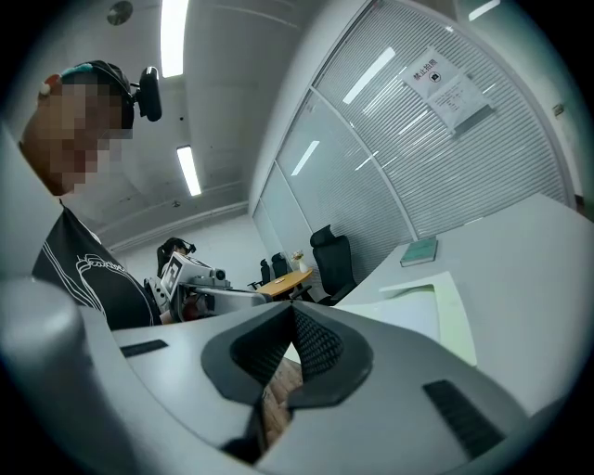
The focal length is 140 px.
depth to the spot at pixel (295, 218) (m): 2.08
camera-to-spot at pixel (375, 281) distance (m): 0.63
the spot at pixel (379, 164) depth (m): 0.88
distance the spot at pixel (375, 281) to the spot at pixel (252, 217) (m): 3.77
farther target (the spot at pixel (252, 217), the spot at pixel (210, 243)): spot at pixel (252, 217)
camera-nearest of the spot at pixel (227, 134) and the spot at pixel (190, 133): spot at pixel (190, 133)
